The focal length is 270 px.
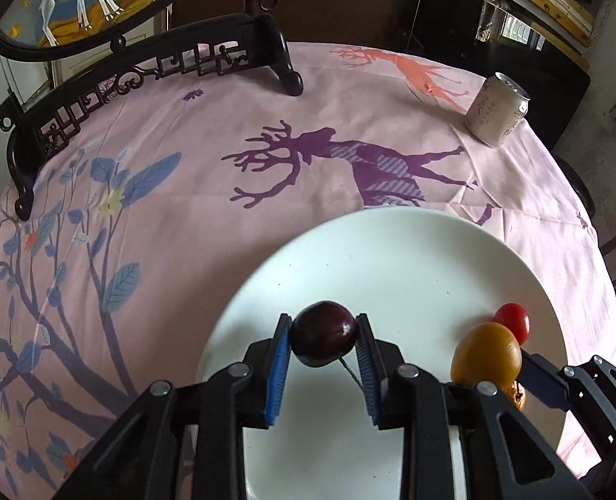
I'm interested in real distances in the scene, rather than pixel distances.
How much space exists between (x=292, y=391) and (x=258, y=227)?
0.350ft

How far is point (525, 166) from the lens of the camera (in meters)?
0.251

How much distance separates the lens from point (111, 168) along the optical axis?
200mm

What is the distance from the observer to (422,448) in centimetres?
4.4

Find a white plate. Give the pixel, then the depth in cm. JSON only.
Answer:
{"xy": [365, 247], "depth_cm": 15.8}

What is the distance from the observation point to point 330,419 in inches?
4.98

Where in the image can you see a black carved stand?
[185, 42]

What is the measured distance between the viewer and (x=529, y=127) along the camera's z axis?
0.304 meters

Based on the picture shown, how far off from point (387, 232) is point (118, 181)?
0.765ft

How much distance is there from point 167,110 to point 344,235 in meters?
0.260

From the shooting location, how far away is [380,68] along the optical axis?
0.322 metres

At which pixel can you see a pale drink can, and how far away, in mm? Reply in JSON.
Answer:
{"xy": [497, 111], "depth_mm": 219}

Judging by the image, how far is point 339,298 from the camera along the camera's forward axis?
0.154 metres

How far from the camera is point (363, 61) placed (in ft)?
1.079

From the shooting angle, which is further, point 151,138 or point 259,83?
point 259,83

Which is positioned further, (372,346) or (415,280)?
(415,280)

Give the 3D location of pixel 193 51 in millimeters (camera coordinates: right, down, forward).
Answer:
(-142, -238, 231)

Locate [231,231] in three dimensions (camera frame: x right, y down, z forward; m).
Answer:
(-0.052, -0.012, 0.175)

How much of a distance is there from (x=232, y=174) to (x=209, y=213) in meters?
0.040

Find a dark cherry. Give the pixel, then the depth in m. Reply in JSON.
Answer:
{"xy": [322, 340], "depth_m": 0.103}

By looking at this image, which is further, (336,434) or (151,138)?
(151,138)
